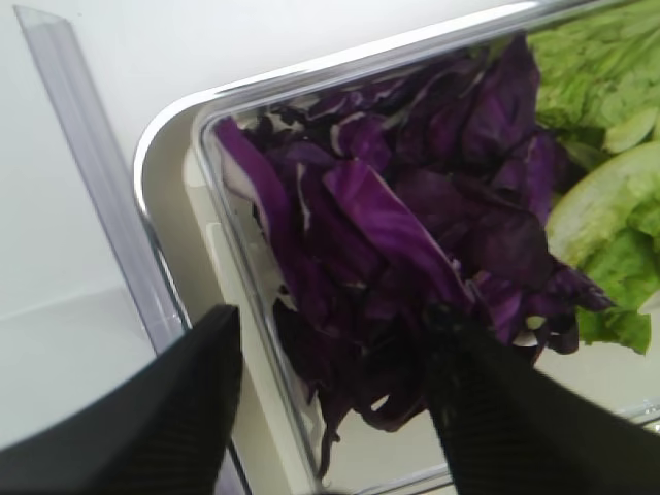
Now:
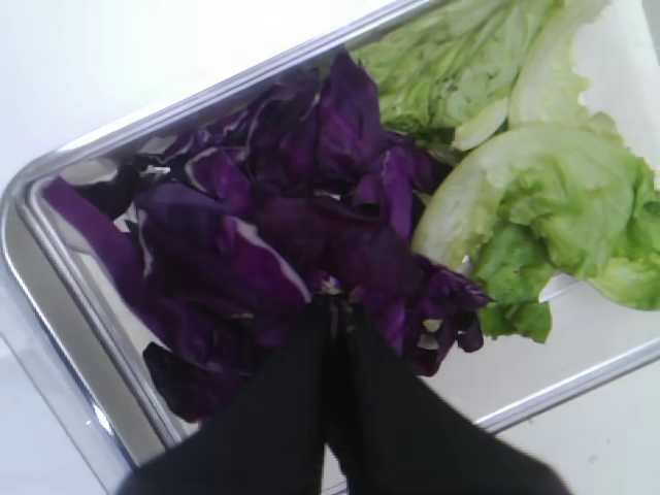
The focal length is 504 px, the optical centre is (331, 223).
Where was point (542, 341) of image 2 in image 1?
[643, 353]
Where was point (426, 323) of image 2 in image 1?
[530, 320]
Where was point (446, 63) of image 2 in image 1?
[610, 63]
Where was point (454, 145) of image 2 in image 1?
[606, 146]
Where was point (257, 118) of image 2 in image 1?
[426, 88]
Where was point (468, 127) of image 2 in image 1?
[621, 130]
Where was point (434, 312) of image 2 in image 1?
[543, 310]
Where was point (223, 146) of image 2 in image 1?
[372, 113]
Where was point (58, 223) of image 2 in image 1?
[226, 162]
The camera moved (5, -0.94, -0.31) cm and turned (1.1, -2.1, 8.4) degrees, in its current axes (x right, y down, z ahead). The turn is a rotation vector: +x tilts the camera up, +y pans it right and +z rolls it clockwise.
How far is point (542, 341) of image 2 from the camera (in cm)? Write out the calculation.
In image 1: (643, 353)
Lens distortion: small
Without the rotation = (643, 353) rotated by (-1.1, 2.1, -8.4) degrees = (688, 317)
Shift in x = 688 - 542 = 146 px
Pixels from centre = 688 - 331 = 357 px
Depth = (focal length · move right - pixels from centre · move ahead) / shift = (504 · 5 - 357 · (-0.31)) / 146 = (2520 - (-110.67)) / 146 = 2630.67 / 146 = 18.0 cm
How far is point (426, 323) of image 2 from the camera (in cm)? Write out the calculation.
In image 1: (530, 320)
Lens distortion: small
Without the rotation = (530, 320) rotated by (-1.1, 2.1, -8.4) degrees = (565, 300)
Shift in x = 565 - 426 = 139 px
Pixels from centre = 565 - 331 = 234 px
Depth = (focal length · move right - pixels from centre · move ahead) / shift = (504 · 5 - 234 · (-0.31)) / 139 = (2520 - (-72.54)) / 139 = 2592.54 / 139 = 18.7 cm
